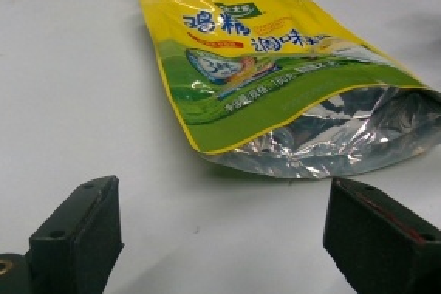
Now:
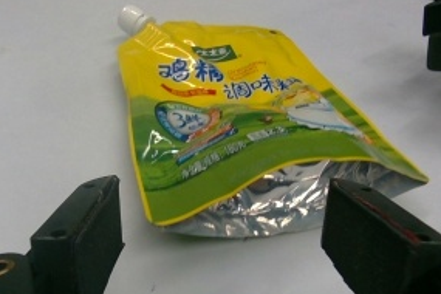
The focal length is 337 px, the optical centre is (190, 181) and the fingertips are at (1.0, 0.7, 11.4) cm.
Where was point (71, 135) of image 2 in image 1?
[95, 80]
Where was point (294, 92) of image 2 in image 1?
[327, 43]
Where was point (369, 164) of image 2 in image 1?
[418, 104]
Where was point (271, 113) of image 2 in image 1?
[313, 54]
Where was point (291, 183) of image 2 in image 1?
[342, 122]
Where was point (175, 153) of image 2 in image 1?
[212, 93]
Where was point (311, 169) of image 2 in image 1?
[364, 104]
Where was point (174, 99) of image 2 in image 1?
[203, 47]
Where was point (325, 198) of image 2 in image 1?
[373, 144]
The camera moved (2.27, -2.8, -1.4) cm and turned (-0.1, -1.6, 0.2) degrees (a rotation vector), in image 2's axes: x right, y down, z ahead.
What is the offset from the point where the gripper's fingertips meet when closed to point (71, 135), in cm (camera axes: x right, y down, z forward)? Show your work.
Same point in image 1: (95, 80)
Lens distortion: small
Without the rotation = (95, 80) rotated by (0.1, 1.6, -0.2) degrees = (105, 80)
Shift in y = 80 − 135 = -55 px
Pixels from centre = 80 − 181 = -101 px
Depth = (focal length × move down − pixels from centre × move ahead) ÷ shift = (337 × (-2.8) − (-101) × (-1.4)) ÷ (-55) = (-943.6 − 141.4) ÷ (-55) = -1085 ÷ (-55) = 19.7 cm
Right of the camera = (x − centre x) × depth ÷ focal length = (71 − 190) × 19.7 ÷ 337 = -7.0 cm
Down from the camera = (y − centre y) × depth ÷ focal length = (135 − 181) × 19.7 ÷ 337 = -2.7 cm
Offset = (right, down, depth) − fingertips = (-7.0, -2.7, 19.7) − (1.0, 0.7, 11.4) = (-8.0, -3.4, 8.3) cm
Between the fingers? no
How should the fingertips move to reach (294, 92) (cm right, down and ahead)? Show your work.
Same point in image 1: (327, 43)
Lens distortion: small
Without the rotation = (327, 43) rotated by (0.1, 1.6, -0.2) degrees = (338, 40)
Shift in y = 40 − 92 = -52 px
Pixels from centre = 40 − 181 = -141 px
Depth = (focal length × move down − pixels from centre × move ahead) ÷ shift = (337 × (-2.8) − (-141) × (-1.4)) ÷ (-52) = (-943.6 − 197.4) ÷ (-52) = -1141 ÷ (-52) = 21.9 cm
Right of the camera = (x − centre x) × depth ÷ focal length = (294 − 190) × 21.9 ÷ 337 = 6.8 cm
Down from the camera = (y − centre y) × depth ÷ focal length = (92 − 181) × 21.9 ÷ 337 = -5.8 cm
Offset = (right, down, depth) − fingertips = (6.8, -5.8, 21.9) − (1.0, 0.7, 11.4) = (5.8, -6.5, 10.5) cm
Between the fingers? no
